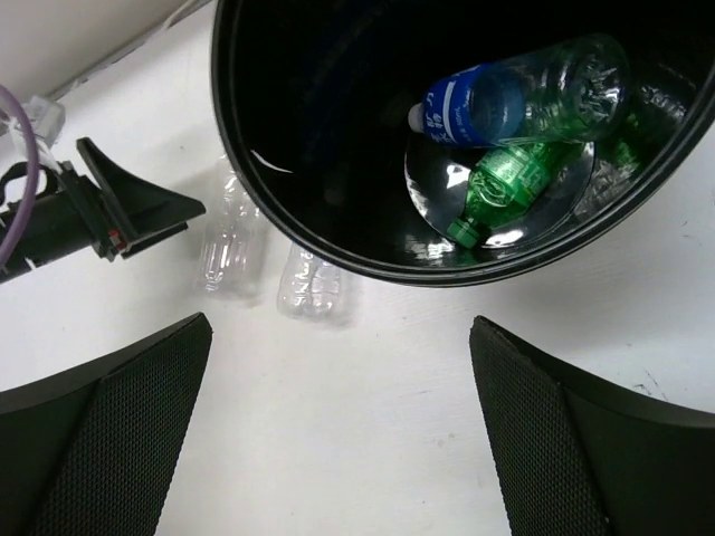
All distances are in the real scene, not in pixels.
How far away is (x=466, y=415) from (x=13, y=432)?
1.426ft

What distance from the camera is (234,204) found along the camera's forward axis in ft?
1.830

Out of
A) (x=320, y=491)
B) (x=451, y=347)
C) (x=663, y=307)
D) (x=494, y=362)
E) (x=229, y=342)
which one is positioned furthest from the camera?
(x=229, y=342)

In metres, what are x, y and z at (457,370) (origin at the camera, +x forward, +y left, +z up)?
(0.453, -0.103, -0.099)

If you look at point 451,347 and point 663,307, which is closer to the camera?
point 663,307

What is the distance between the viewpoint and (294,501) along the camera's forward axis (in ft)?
1.744

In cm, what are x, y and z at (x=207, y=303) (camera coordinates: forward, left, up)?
(57.7, 19.9, -3.7)

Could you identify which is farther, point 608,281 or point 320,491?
point 320,491

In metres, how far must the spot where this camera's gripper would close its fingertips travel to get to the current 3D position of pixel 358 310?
0.346

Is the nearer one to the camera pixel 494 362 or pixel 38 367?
pixel 494 362

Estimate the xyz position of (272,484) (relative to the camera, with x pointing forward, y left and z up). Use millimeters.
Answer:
(544, 107, -262)

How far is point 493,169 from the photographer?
1.234ft

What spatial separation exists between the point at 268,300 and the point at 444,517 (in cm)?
31.3

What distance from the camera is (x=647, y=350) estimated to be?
1.269ft

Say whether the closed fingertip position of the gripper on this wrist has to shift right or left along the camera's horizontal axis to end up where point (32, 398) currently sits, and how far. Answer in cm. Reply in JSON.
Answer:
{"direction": "left", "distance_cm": 5.3}

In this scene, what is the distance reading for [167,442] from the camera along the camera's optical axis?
0.118 metres

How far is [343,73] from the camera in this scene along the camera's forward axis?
313 millimetres

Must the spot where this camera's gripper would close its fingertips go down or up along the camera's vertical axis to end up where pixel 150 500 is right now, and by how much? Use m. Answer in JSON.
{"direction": "down", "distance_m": 0.040}

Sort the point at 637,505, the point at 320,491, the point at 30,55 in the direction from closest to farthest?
the point at 637,505 → the point at 320,491 → the point at 30,55

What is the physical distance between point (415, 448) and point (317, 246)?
0.341 meters

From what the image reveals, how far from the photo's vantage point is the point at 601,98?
26.9cm

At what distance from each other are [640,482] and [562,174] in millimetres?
391

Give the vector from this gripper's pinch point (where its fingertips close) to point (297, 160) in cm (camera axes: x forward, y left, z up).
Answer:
(12.5, 3.1, 8.8)

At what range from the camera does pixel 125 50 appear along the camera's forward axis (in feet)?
2.082

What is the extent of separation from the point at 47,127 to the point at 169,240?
8.75 inches

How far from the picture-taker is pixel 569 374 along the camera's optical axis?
0.095 m

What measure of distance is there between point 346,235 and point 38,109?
34.8 centimetres
